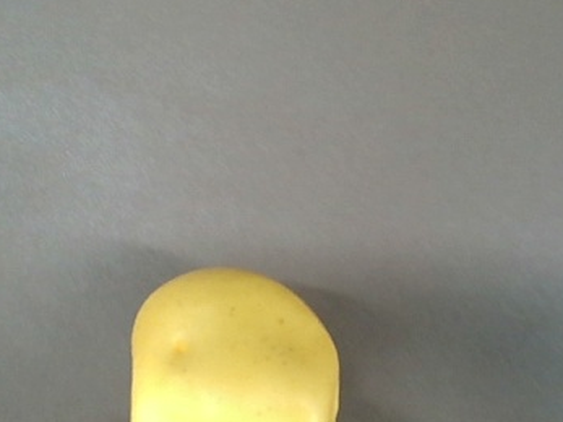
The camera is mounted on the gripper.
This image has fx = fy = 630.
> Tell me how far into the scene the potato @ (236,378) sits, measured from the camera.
Looks like 13.0 cm.
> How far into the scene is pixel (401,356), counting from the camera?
Depth: 18.2 cm.
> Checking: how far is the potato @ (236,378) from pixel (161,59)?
roughly 10.5 cm
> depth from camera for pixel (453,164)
18.4 cm.
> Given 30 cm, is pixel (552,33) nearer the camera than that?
yes
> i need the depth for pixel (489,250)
About 18.3 cm.
